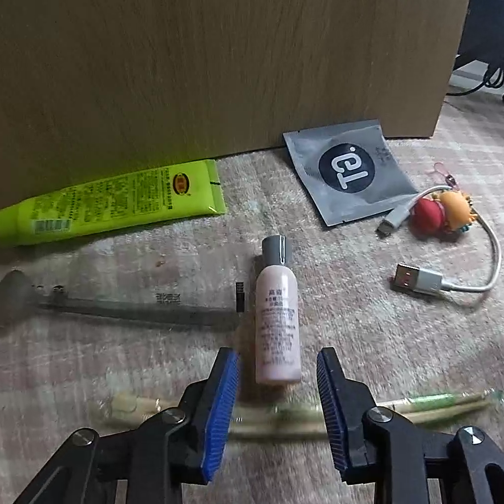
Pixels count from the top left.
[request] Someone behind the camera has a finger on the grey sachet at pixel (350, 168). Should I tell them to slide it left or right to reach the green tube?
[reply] left
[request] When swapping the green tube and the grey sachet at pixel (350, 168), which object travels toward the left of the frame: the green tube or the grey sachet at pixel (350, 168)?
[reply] the grey sachet
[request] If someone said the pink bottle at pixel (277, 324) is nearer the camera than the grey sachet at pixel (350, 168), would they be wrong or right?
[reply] right
